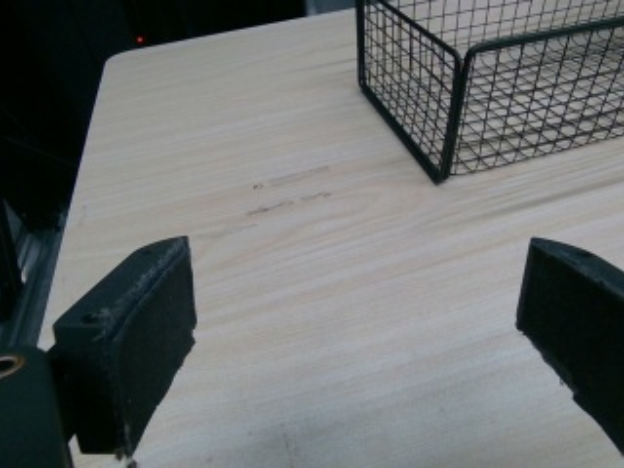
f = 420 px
The nearer to the camera, of the point at [314, 312] and the point at [182, 166], is the point at [314, 312].
Straight-line distance, the point at [314, 312] to the point at [182, 166]: 164 mm.
Between the point at [416, 172] and the point at [39, 162], the nearer to the camera turns out to be the point at [416, 172].
Between the point at [619, 373] and the point at [488, 162], the distance is 223 mm.
The range offset of the point at [488, 162] beyond the point at [619, 373] is 202 mm.
